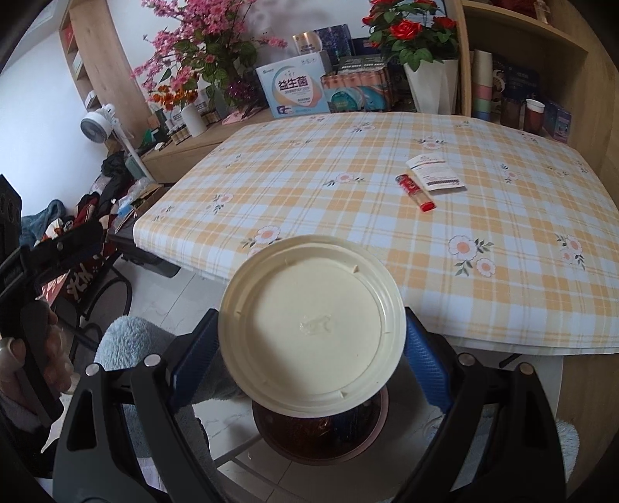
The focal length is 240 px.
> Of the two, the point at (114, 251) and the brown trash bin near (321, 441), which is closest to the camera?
The brown trash bin near (321, 441)
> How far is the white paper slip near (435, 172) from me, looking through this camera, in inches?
Approx. 12.9 inches
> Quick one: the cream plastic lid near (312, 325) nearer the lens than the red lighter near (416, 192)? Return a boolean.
True
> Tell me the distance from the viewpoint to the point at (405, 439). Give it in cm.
Approx. 45.1 centimetres
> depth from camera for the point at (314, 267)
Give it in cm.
Approx. 12.9 centimetres
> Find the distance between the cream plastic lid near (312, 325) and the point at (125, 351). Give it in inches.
Approx. 13.3 inches
